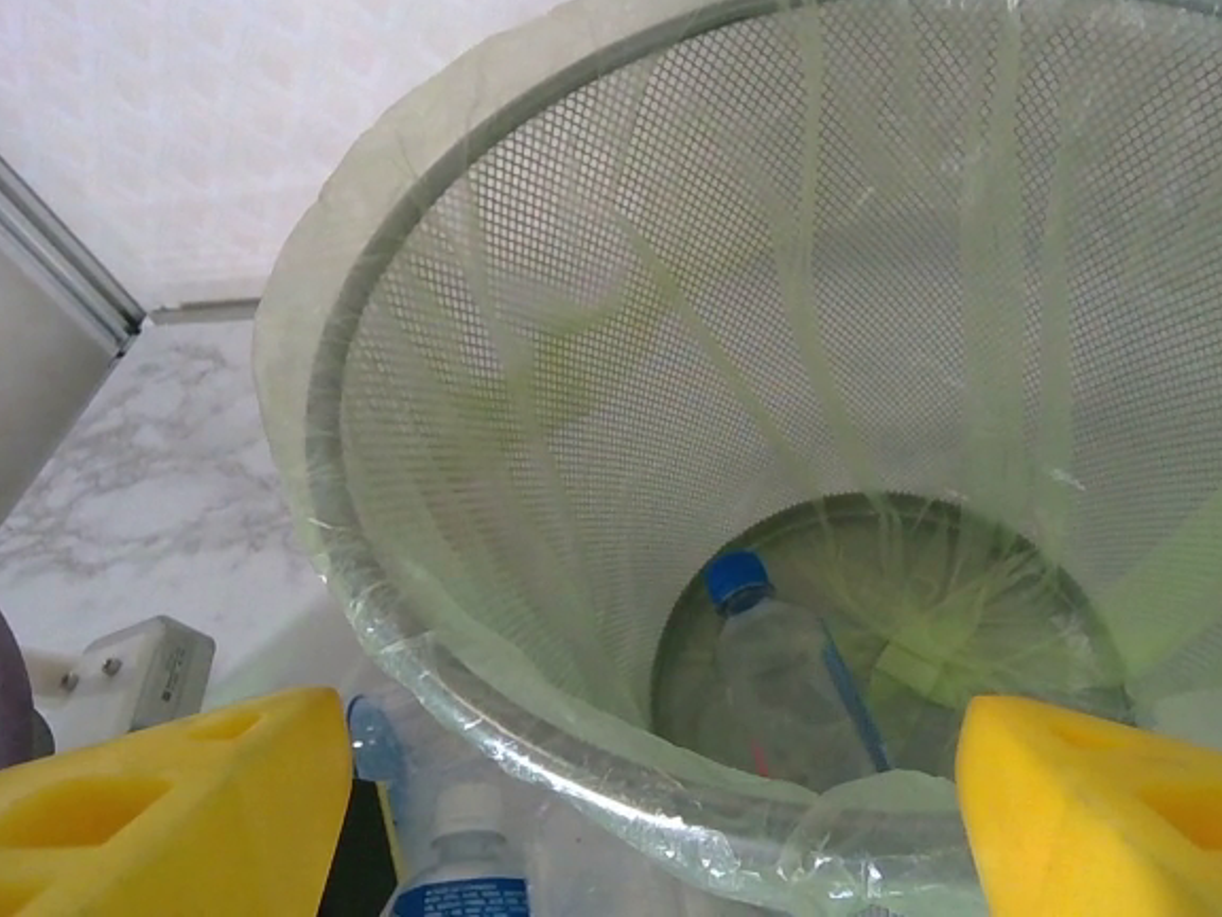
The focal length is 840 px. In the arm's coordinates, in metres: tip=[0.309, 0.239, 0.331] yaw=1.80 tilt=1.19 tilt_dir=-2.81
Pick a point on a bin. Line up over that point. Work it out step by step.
Bin: pixel (525, 323)
Going straight down, the gripper lands at: (710, 823)
Gap right in the image ≈ -0.068 m
Gap up in the image ≈ 0.181 m
Image right, in the arm's axes = (cos(yaw), sin(yaw)) = (cos(1.80), sin(1.80)) = (-0.227, 0.974)
Image up, in the arm's axes = (-sin(yaw), cos(yaw)) = (-0.974, -0.227)
Move = gap right × image right + gap up × image up = -0.068 × (-0.227, 0.974) + 0.181 × (-0.974, -0.227) = (-0.161, -0.107) m
Target = tip + move = (0.309, 0.239) + (-0.161, -0.107) = (0.148, 0.132) m
Length of the move = √((-0.161)² + (-0.107)²) = 0.193 m
Lined up to begin with (within 0.02 m)? 0.193 ≥ 0.02, so no
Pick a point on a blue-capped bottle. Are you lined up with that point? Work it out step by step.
Blue-capped bottle: pixel (781, 673)
Going straight down, the gripper lands at: (710, 823)
Gap right in the image ≈ -0.012 m (measured in the arm's xy plane; from this camera angle, the point appears right of the landing spot)
Gap up in the image ≈ 0.145 m
Image right, in the arm's axes = (cos(yaw), sin(yaw)) = (cos(1.80), sin(1.80)) = (-0.227, 0.974)
Image up, in the arm's axes = (-sin(yaw), cos(yaw)) = (-0.974, -0.227)
Move = gap right × image right + gap up × image up = -0.012 × (-0.227, 0.974) + 0.145 × (-0.974, -0.227) = (-0.139, -0.045) m
Target = tip + move = (0.309, 0.239) + (-0.139, -0.045) = (0.170, 0.194) m
Length of the move = √((-0.139)² + (-0.045)²) = 0.146 m
Lined up (within 0.02 m)? 0.146 ≥ 0.02, so no
